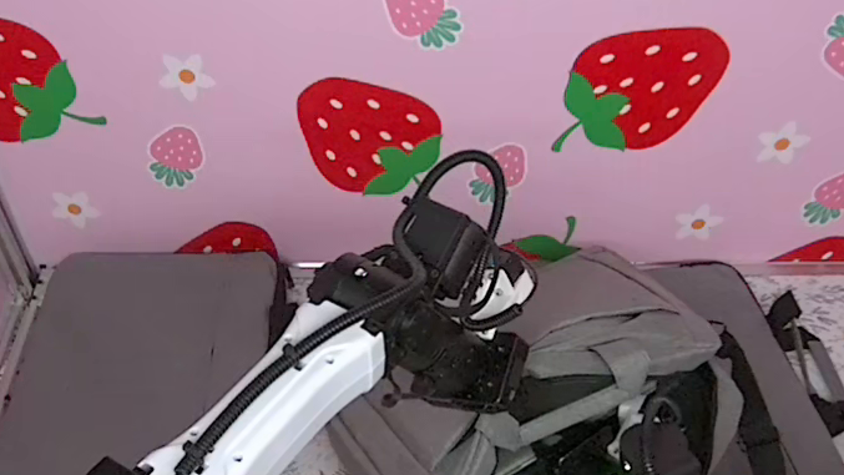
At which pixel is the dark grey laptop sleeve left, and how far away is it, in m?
(121, 347), 1.201 m
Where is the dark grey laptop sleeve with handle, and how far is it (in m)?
(771, 434), 0.947 m
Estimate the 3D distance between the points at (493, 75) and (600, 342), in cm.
39.3
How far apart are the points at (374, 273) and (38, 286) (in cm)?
77.7
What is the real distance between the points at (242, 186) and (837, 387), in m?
0.79
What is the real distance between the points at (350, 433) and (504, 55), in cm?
45.9
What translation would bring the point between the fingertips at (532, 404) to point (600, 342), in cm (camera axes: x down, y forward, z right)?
-5.8, -0.9, 6.1
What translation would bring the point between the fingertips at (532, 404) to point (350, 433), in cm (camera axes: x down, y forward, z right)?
3.7, 12.0, -17.8
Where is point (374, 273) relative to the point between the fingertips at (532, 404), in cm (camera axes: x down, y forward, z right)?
-10.4, -20.4, -14.1
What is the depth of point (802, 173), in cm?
117.0
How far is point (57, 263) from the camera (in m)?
1.24
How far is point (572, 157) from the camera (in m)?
1.15
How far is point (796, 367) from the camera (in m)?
1.12
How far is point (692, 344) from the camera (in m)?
0.86
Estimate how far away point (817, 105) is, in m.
1.08
